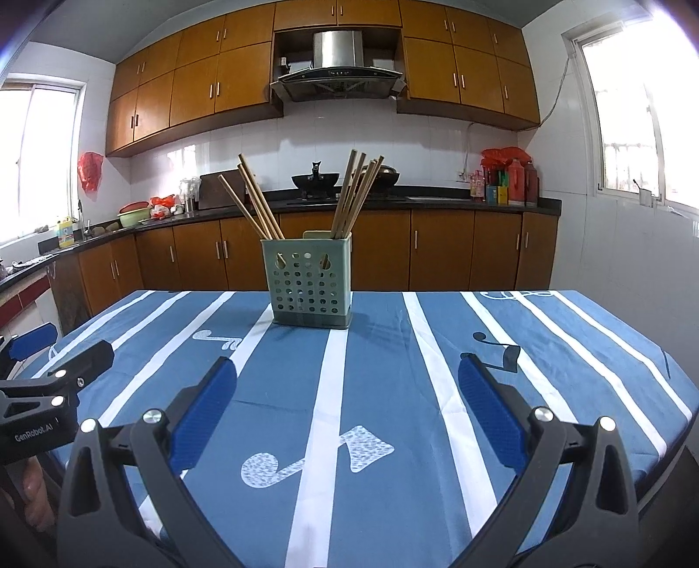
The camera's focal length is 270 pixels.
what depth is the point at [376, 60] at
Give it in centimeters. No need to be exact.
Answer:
Roughly 161cm.
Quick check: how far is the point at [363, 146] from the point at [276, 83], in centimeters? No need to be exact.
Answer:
Roughly 82cm.
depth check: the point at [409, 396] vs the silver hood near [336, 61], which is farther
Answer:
The silver hood near [336, 61].
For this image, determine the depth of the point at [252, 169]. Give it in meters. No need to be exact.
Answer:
Roughly 1.90m.
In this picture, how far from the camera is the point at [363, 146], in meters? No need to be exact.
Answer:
Roughly 1.87m.
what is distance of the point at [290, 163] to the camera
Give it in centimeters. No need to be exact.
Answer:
Roughly 190cm.
